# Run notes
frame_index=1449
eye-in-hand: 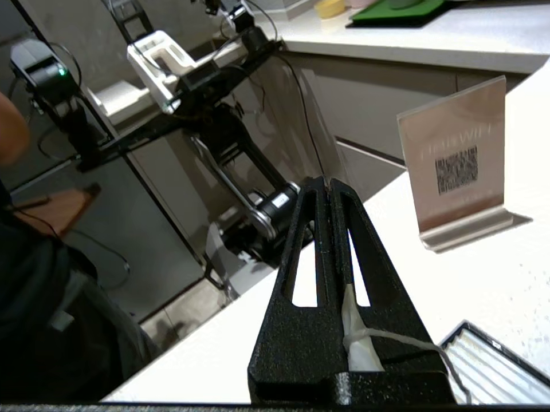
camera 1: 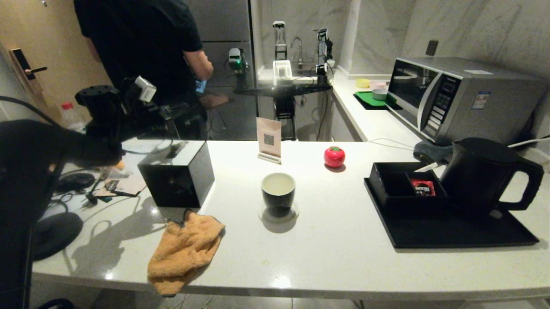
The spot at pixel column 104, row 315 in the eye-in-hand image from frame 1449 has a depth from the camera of 57.7 cm.
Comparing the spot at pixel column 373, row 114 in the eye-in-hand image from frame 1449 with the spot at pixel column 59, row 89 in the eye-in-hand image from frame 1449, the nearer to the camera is the spot at pixel column 59, row 89 in the eye-in-hand image from frame 1449.
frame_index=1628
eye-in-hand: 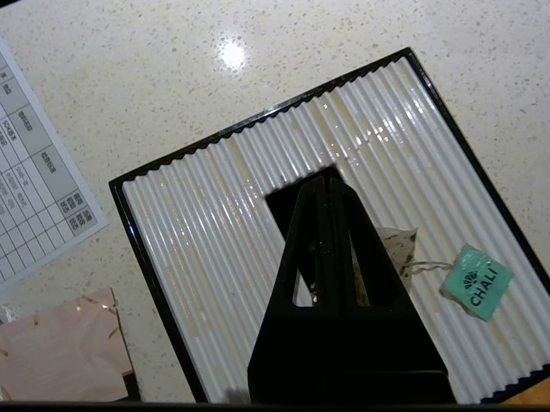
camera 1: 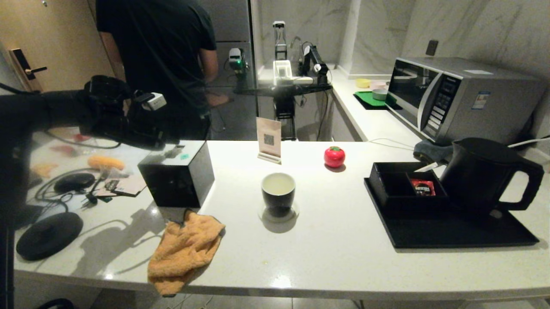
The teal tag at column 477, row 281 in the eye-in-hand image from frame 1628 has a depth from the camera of 12.7 cm.
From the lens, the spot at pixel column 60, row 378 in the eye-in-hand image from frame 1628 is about 26.7 cm away.
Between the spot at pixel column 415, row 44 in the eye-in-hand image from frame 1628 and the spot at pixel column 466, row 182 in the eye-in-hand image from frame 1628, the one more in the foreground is the spot at pixel column 466, row 182 in the eye-in-hand image from frame 1628.
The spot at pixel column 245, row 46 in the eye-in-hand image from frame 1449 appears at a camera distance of 128.7 cm.
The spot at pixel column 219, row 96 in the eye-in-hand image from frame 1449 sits 113.0 cm from the camera.
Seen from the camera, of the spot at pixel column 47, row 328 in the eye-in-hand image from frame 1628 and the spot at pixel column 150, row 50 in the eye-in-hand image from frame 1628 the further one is the spot at pixel column 150, row 50 in the eye-in-hand image from frame 1628.
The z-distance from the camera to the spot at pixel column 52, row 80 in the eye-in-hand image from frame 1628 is 32.7 cm.
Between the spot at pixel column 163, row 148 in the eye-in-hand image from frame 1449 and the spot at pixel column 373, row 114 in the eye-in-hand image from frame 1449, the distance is 82.9 cm.
